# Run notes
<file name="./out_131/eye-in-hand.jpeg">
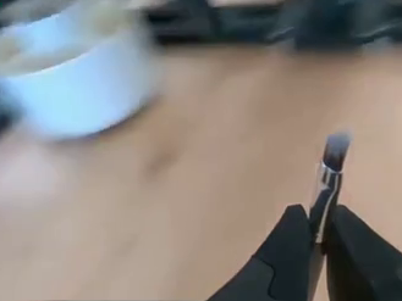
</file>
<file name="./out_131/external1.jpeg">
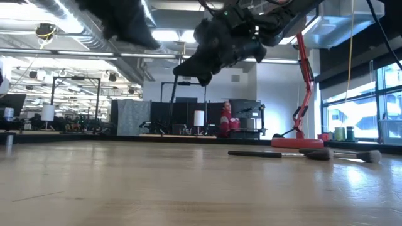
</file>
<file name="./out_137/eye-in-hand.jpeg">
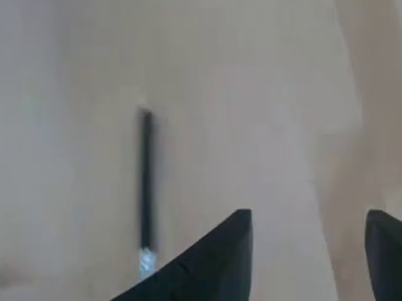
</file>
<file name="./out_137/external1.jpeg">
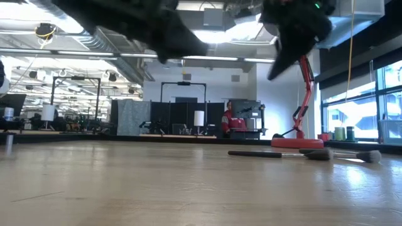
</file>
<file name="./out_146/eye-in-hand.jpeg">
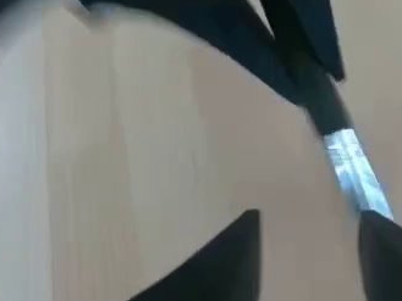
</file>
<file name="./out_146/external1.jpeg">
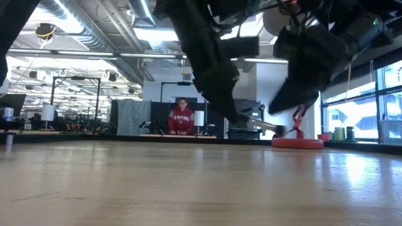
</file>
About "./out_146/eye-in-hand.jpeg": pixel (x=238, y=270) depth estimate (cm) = 7.0
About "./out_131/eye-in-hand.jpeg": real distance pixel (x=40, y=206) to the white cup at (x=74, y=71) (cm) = 12.6
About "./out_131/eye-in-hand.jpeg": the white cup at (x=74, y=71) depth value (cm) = 37.5
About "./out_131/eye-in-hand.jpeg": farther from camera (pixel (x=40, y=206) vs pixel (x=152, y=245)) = pixel (x=40, y=206)
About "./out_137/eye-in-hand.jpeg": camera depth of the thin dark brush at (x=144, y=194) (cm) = 24.3
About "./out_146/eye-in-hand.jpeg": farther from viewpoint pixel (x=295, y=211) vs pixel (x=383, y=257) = pixel (x=295, y=211)
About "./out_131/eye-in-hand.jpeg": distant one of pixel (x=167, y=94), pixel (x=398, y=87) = pixel (x=167, y=94)
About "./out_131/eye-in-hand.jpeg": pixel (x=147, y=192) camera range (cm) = 36.4
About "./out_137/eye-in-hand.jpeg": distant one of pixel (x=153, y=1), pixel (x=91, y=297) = pixel (x=153, y=1)
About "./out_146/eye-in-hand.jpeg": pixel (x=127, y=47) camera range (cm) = 26.3
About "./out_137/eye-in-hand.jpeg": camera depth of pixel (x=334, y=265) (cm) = 24.0
